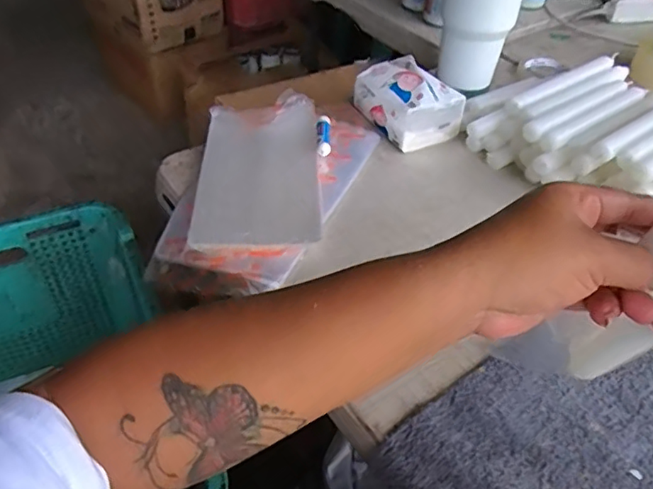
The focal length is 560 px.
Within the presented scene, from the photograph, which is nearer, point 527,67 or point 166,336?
point 166,336

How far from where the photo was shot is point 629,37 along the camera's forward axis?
1046 millimetres

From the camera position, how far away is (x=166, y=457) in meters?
0.26

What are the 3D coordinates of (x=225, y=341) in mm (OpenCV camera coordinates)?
(-48, 47, 268)

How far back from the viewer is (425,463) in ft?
1.32

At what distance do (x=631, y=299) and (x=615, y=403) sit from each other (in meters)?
0.22

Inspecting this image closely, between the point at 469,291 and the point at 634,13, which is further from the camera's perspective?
the point at 634,13

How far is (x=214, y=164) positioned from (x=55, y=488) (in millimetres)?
452

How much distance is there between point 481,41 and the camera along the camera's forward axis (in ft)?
2.42

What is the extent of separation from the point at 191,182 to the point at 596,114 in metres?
0.48

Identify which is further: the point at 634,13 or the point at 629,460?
the point at 634,13

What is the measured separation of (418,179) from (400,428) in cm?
34.4

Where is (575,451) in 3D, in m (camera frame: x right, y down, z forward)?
(0.187, 0.156, 0.411)

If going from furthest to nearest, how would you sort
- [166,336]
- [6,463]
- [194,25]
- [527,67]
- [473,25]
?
1. [194,25]
2. [527,67]
3. [473,25]
4. [166,336]
5. [6,463]

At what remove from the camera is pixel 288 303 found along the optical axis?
0.27 meters

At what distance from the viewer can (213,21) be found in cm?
193.3

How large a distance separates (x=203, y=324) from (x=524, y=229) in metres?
0.16

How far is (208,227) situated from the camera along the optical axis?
0.56 m

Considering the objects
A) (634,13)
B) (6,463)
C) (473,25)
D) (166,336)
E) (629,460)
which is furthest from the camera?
(634,13)

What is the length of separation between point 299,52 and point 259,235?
55.25 inches

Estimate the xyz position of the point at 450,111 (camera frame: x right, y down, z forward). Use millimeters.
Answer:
(154, -165, 692)

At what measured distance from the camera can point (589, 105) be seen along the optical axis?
67.0 centimetres

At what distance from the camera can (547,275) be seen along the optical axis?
0.806 feet
